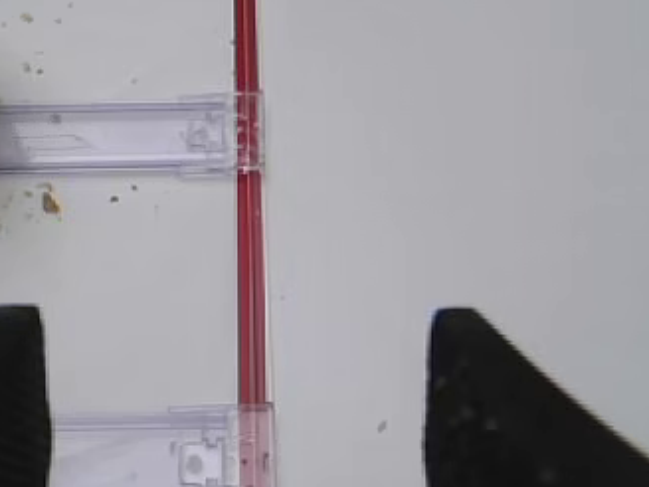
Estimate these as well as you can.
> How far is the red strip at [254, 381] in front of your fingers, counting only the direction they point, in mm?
about 186 millimeters
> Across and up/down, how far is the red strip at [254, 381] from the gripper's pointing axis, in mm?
right 7 millimeters, then down 141 millimeters
